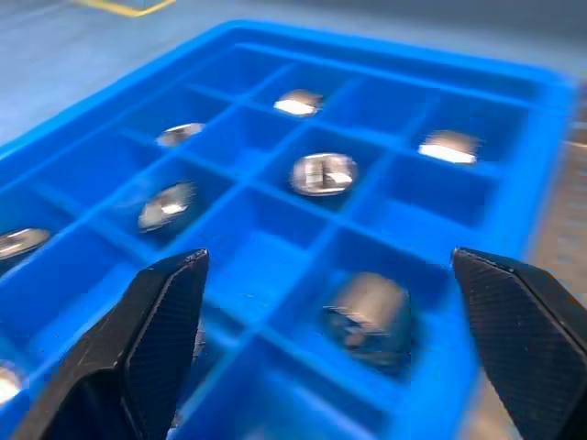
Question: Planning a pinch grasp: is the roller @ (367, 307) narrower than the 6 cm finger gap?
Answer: Yes

